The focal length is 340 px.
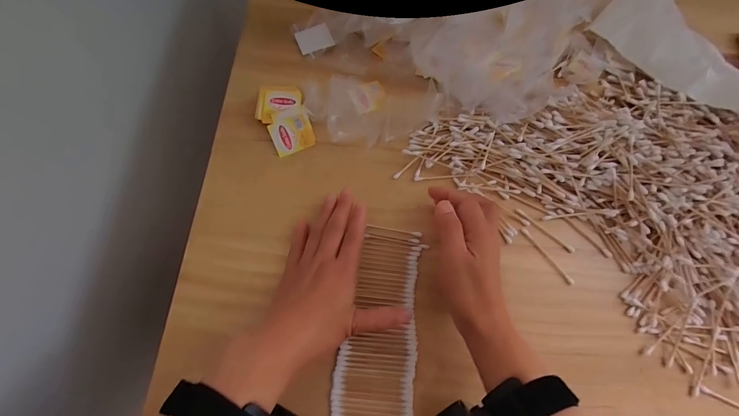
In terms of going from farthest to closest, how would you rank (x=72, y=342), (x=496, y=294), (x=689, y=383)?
(x=72, y=342) → (x=689, y=383) → (x=496, y=294)

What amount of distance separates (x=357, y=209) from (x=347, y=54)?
8.41 inches

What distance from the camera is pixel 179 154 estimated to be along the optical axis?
0.599 meters

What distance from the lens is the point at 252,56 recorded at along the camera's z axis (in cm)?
42.1

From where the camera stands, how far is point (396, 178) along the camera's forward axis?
37.2 centimetres

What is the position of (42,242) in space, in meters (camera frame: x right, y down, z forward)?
(-0.330, 0.035, 0.341)

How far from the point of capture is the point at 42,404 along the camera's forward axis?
33.1 centimetres

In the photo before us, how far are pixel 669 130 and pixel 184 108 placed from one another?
0.709m

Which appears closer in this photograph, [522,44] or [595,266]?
[595,266]

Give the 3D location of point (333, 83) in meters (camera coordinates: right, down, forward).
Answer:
(-0.042, -0.147, 0.397)

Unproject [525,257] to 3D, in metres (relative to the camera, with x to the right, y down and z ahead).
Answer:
(0.161, 0.052, 0.348)

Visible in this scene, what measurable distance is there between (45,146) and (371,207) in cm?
32.4

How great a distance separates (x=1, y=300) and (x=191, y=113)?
16.13 inches

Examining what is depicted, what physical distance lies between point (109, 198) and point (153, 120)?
15.2 centimetres

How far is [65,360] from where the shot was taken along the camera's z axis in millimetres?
358

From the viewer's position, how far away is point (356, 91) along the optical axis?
406mm

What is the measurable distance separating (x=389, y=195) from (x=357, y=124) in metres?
0.092

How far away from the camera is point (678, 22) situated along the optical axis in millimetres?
412

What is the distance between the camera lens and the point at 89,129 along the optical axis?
39.8 cm

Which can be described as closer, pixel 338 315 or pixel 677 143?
pixel 338 315

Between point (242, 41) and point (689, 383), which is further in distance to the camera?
point (242, 41)

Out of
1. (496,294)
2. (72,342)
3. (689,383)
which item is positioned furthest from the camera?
(72,342)

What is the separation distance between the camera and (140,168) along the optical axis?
1.639ft
